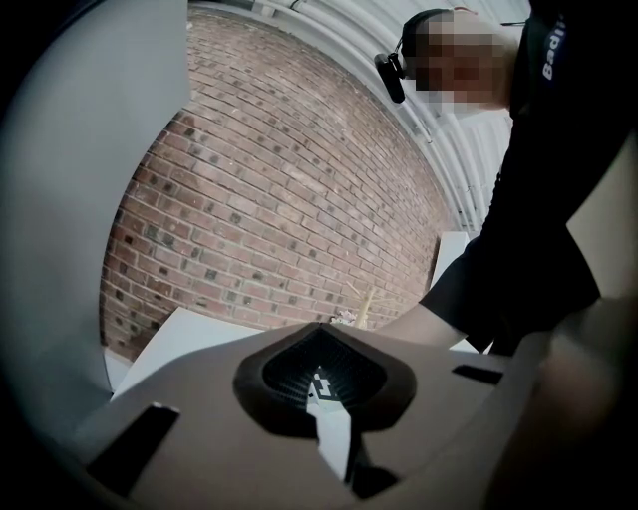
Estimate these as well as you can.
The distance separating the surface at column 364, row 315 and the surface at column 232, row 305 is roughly 50.1 centimetres.
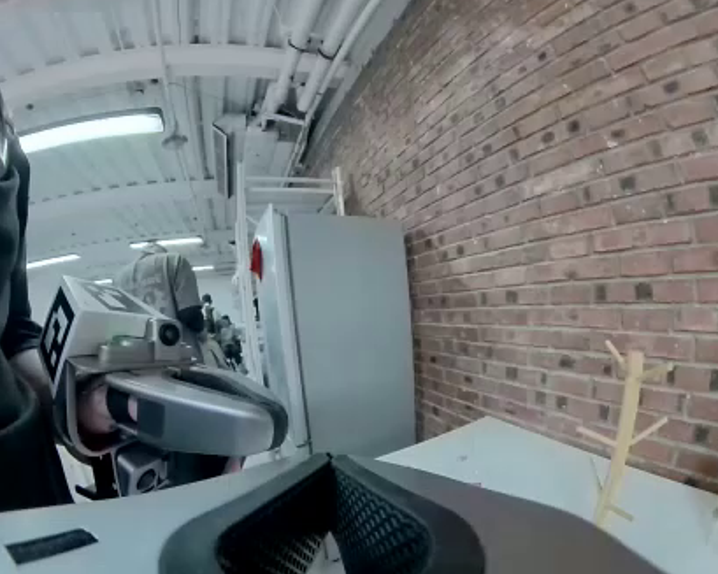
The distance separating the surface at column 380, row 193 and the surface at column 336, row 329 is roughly 80.8 centimetres.
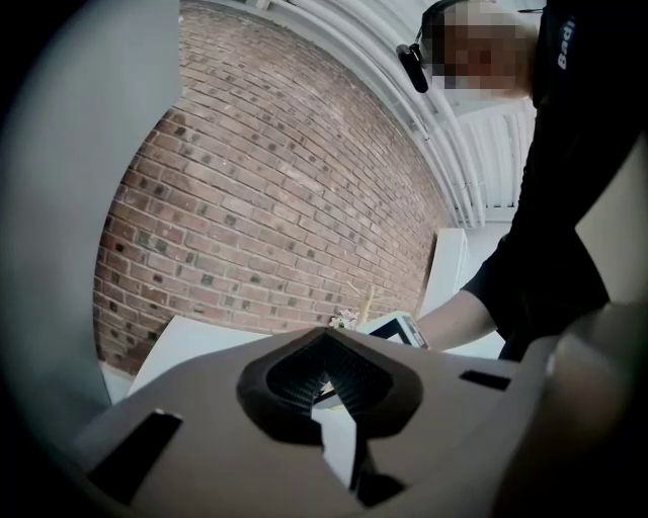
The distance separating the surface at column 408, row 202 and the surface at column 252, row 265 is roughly 123.2 centimetres.
